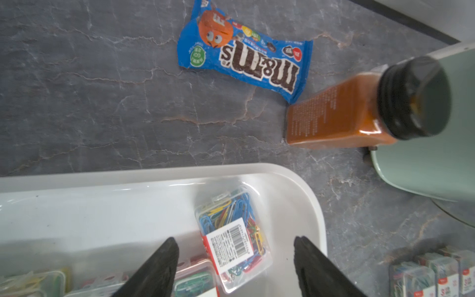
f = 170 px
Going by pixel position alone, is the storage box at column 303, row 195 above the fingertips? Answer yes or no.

Yes

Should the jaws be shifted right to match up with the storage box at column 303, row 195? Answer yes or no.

Yes

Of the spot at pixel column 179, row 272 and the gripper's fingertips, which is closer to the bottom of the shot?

The spot at pixel column 179, row 272

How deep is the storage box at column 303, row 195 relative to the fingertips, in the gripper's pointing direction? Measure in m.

0.031 m

